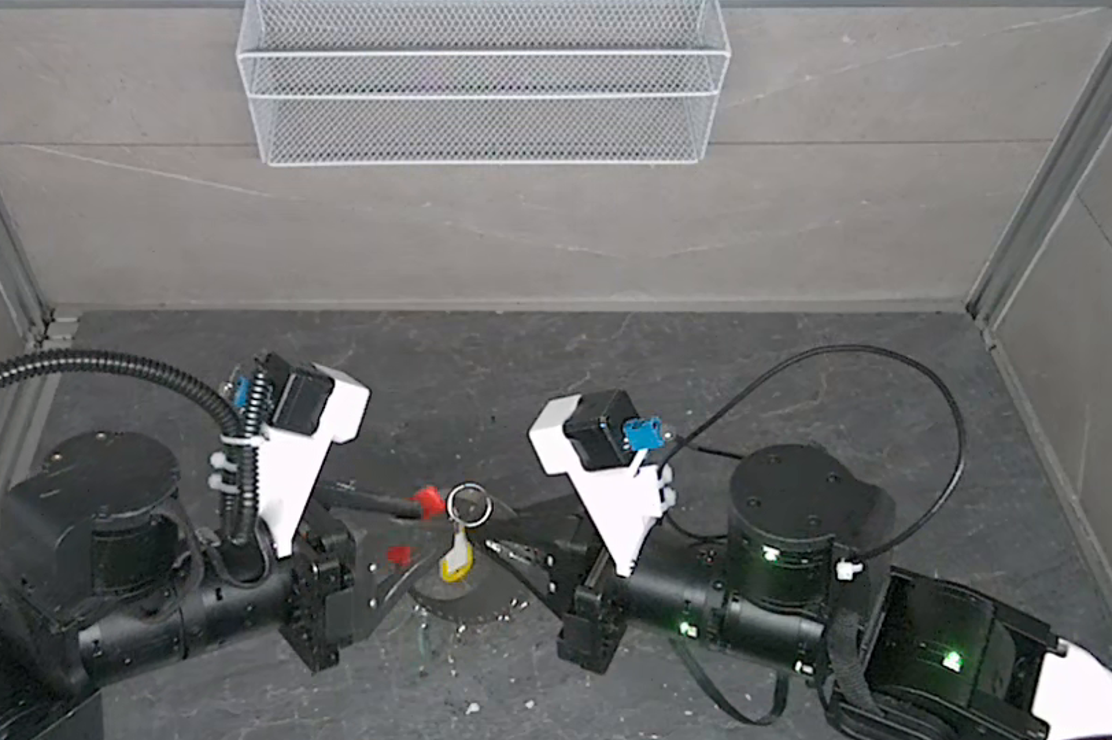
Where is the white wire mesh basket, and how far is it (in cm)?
(621, 82), 90.0 cm
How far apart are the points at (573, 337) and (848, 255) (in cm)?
34.6
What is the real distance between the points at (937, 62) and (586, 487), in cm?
75.8
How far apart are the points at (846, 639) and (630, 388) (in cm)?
72.1
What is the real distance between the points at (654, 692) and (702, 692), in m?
0.387
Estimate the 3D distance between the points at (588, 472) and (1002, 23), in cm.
78.4
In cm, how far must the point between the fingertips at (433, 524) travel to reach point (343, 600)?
8.7
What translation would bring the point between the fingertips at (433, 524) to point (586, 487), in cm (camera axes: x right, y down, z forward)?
7.9, -2.7, -6.4
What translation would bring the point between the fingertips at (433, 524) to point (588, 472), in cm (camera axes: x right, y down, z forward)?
8.0, -3.5, -6.7
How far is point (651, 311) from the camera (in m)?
1.229
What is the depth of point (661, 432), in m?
0.479
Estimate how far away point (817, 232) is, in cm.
117.5
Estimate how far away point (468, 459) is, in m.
1.091
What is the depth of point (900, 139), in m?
1.082
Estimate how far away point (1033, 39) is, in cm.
99.3
